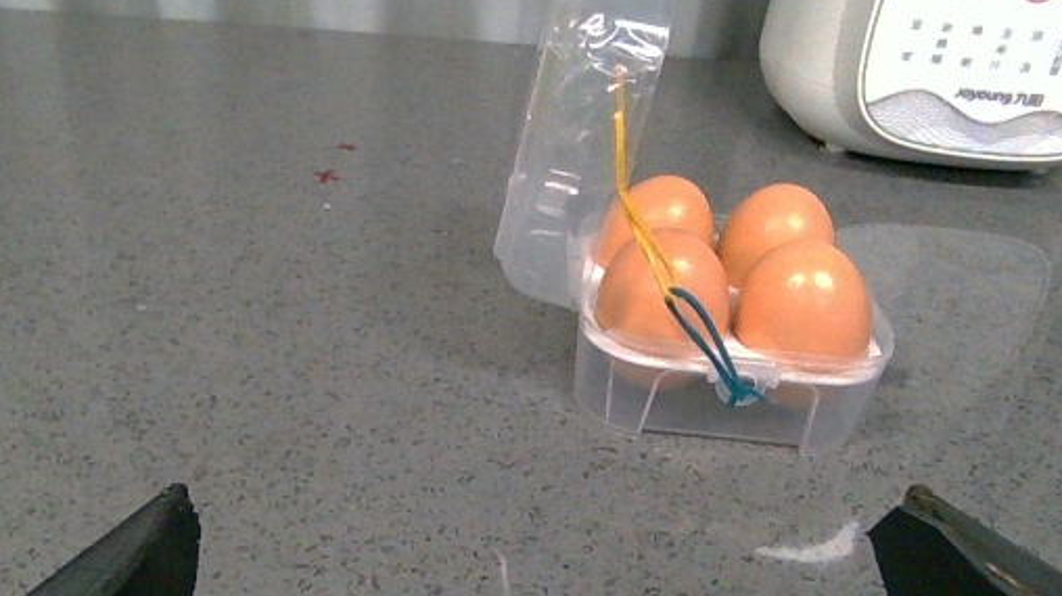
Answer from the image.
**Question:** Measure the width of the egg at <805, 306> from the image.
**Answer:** I'd say 3.8 cm.

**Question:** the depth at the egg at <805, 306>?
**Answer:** Maybe 24.8 cm.

